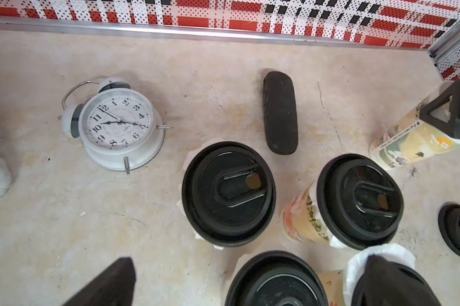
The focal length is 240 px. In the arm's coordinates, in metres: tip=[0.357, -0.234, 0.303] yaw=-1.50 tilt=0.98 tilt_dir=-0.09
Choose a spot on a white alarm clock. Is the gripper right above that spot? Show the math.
White alarm clock: at (120, 127)
Going straight down, the gripper lands at: (203, 270)
Offset right in the picture: about -0.139 m
Offset up in the picture: about 0.176 m
Picture right, in the arm's axes = (cos(yaw), sin(yaw)) = (cos(-1.50), sin(-1.50)) = (0.071, -0.997)
Picture up, in the arm's axes = (-sin(yaw), cos(yaw)) = (0.997, 0.071)
Move = offset right * picture right + offset up * picture up = -0.139 * (0.071, -0.997) + 0.176 * (0.997, 0.071) = (0.166, 0.151) m
New position = tip + move = (0.357, -0.234) + (0.166, 0.151) = (0.523, -0.083) m
Distance to move = sqrt(0.166^2 + 0.151^2) = 0.224 m
Lined up (within 0.02 m)? 0.224 >= 0.02, so no
